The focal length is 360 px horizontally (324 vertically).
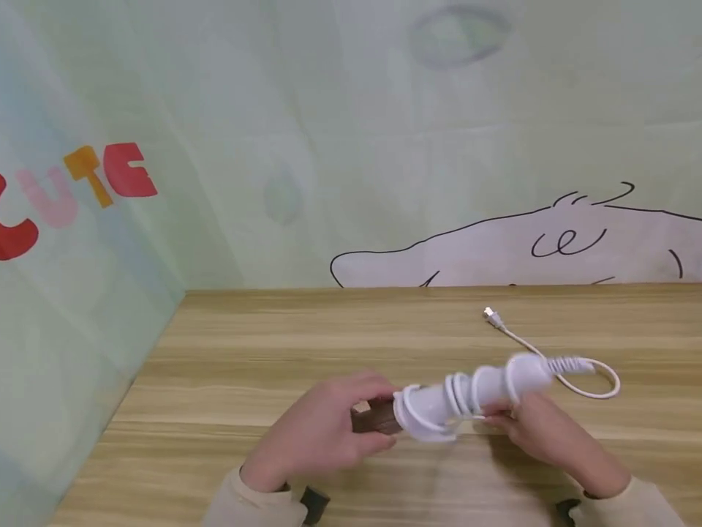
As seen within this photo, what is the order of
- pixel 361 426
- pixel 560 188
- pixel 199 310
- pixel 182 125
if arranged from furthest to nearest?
1. pixel 199 310
2. pixel 560 188
3. pixel 182 125
4. pixel 361 426

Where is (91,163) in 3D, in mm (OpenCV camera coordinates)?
(-379, -161, 500)

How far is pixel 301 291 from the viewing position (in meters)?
0.707

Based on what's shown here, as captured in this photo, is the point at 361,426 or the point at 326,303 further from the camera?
the point at 326,303

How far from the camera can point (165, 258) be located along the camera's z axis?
63.5 centimetres

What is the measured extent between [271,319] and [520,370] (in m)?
0.467

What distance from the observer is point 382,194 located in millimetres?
567

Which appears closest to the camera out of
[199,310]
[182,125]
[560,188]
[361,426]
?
[361,426]

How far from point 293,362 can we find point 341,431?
0.283m

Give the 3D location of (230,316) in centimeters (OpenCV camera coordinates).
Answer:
(-22.5, 11.0, 65.4)

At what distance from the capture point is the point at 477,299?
2.183 feet

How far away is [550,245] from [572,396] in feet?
0.880

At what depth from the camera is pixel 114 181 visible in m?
0.557

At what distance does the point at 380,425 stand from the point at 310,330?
0.293m

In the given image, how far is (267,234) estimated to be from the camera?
2.069ft

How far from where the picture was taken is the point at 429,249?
0.649m

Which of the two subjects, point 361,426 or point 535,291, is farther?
point 535,291

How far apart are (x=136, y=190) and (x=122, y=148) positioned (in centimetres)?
7.7

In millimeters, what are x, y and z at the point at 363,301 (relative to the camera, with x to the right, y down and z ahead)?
(21, 78, 669)

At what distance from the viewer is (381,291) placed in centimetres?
68.5

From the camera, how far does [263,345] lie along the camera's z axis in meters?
0.601

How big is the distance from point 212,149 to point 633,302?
75.6cm
